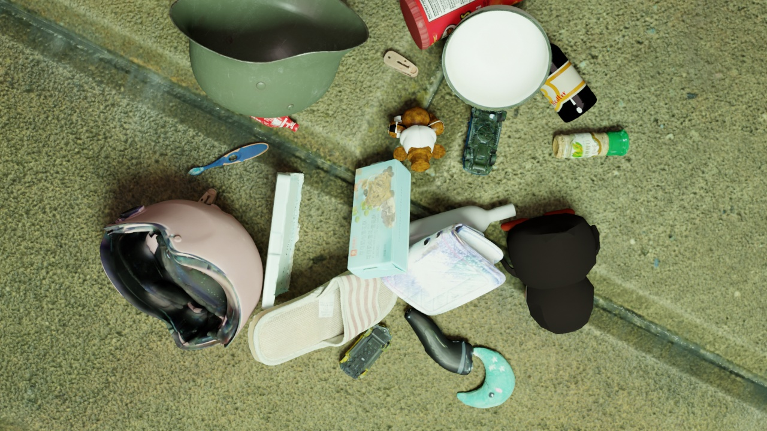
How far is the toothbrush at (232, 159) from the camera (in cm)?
87.7
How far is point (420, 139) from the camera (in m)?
0.798
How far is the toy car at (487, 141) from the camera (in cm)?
86.6
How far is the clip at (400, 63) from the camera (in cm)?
85.8
